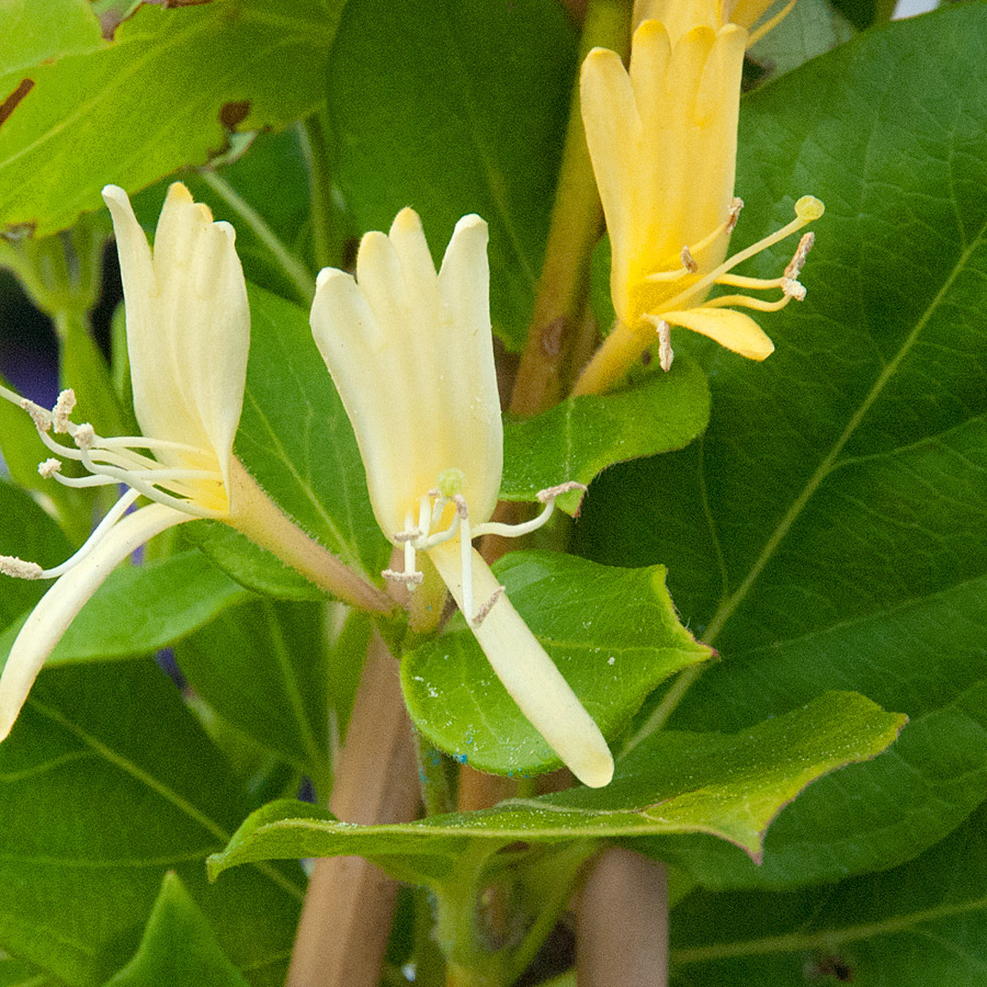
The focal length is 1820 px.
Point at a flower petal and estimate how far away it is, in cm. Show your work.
Pixel: (530, 673)
Edge pixels: (444, 544), (604, 783)
Apparent size = √((604 − 444)² + (783 − 544)²) = 288 px
Real size ≈ 1.6 cm
Distance from the camera = focal length × real size / apparent size = 1820 × 1.6 / 288 = 10.1 cm
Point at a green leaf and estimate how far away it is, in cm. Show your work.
Pixel: (620, 808)
Edge pixels: (214, 869), (894, 737)
Apparent size = √((894 − 214)² + (869 − 737)²) = 693 px
Real size ≈ 4.0 cm
Distance from the camera = focal length × real size / apparent size = 1820 × 4.0 / 693 = 10.5 cm
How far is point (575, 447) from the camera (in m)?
0.12
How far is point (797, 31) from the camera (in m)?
0.14
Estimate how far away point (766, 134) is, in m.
0.12
